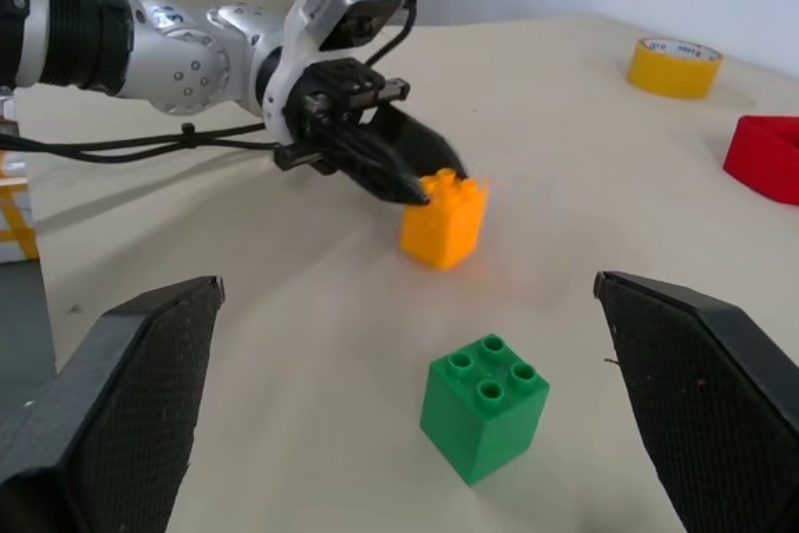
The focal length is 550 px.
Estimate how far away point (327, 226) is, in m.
0.330
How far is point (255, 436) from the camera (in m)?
0.210
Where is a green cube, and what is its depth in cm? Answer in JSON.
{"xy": [485, 407], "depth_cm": 18.5}
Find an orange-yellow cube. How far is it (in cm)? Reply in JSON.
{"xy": [443, 220], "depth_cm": 28.5}
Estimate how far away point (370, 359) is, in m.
0.246
